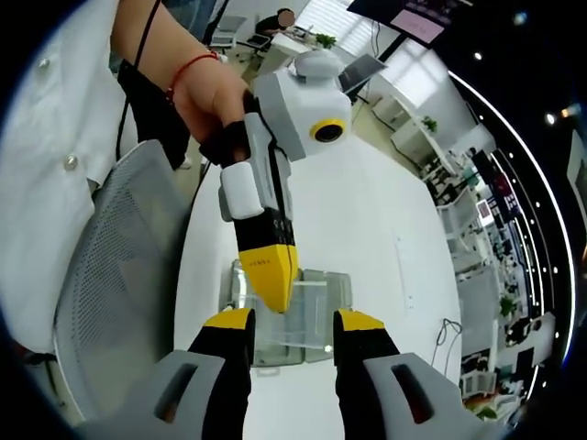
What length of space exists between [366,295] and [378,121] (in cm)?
440.4

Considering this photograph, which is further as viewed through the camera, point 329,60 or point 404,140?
point 404,140

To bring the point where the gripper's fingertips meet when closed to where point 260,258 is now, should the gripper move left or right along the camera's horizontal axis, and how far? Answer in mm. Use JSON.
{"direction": "left", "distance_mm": 23}

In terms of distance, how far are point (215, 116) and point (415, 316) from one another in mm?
659

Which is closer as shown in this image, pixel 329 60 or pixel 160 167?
pixel 329 60

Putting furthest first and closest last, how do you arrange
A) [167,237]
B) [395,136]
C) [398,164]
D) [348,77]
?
[395,136] > [398,164] > [348,77] > [167,237]

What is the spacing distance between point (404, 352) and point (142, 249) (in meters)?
0.63

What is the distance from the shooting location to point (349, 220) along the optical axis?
0.49m

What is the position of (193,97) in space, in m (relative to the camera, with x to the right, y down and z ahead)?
(-0.081, -0.103, 0.116)

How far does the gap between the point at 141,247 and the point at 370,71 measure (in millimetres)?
891

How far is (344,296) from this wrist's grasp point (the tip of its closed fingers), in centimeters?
25.5

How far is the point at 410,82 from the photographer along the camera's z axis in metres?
3.16

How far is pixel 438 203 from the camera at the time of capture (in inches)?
116.40

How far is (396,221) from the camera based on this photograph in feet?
2.01

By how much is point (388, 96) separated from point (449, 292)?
4.48 m

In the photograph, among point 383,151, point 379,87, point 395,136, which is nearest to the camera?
point 383,151

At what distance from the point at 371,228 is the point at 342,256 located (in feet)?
0.52

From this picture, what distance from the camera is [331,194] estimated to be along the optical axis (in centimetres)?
50.0

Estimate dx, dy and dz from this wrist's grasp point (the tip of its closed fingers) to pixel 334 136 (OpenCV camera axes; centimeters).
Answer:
(2.7, -13.1, 1.4)

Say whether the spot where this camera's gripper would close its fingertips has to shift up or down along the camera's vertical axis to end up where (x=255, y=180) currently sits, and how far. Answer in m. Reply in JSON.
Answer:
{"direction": "up", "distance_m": 0.087}

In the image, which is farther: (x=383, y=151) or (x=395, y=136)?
(x=395, y=136)

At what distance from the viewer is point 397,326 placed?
1.360 feet

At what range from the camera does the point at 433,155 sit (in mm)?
3081

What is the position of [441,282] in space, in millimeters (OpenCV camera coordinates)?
(635, 249, 634)

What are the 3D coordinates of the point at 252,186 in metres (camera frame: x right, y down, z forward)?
(-0.023, -0.022, 0.106)

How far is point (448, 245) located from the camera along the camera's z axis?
4.933 feet

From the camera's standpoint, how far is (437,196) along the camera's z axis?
3017mm
